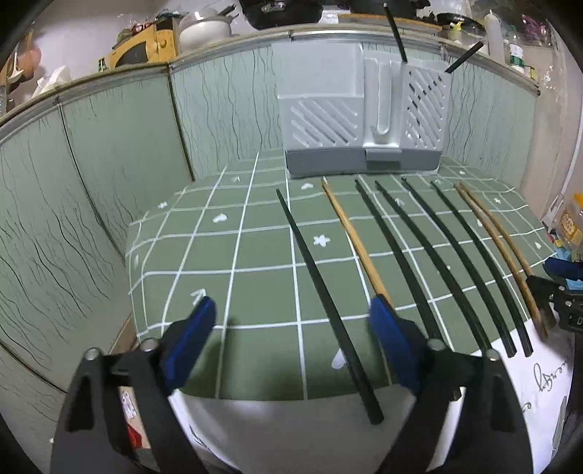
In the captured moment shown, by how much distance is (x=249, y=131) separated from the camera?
0.669m

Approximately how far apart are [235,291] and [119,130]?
64.0cm

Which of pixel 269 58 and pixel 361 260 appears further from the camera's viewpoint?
pixel 269 58

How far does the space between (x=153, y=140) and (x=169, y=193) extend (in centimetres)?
20.7

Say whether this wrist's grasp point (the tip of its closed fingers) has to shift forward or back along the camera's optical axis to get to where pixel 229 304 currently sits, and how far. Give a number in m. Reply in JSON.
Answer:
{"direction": "forward", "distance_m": 0.019}

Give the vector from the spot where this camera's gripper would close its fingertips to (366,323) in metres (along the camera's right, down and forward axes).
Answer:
(0.048, 0.017, 0.000)

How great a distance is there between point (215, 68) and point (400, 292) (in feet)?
2.553

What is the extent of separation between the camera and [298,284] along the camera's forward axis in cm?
15.9

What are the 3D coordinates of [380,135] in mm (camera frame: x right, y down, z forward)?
(117, -140, 256)

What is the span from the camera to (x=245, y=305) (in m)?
0.148

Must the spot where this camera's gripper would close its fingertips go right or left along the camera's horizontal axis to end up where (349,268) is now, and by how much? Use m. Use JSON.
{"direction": "right", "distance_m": 0.044}

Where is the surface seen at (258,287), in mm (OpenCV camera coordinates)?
(-24, 33, 159)

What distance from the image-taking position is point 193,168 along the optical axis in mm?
801

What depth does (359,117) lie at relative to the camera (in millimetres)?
236

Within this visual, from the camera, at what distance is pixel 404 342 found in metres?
0.075

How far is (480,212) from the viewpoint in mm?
207

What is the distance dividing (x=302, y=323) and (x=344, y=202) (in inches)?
5.72

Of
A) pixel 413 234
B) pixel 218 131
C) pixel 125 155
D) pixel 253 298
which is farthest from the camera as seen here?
pixel 218 131

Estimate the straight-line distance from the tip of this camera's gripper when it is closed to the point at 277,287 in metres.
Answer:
0.029

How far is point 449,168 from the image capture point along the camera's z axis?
317 millimetres

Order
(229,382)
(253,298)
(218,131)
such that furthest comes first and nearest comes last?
(218,131) → (253,298) → (229,382)

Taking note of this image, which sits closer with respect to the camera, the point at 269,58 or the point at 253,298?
the point at 253,298

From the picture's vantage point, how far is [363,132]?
0.829 ft

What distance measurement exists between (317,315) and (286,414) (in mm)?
66

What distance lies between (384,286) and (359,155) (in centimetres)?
18.7

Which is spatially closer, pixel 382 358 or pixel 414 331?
pixel 414 331

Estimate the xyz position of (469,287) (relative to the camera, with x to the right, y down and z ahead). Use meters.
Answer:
(0.142, 0.036, 0.135)
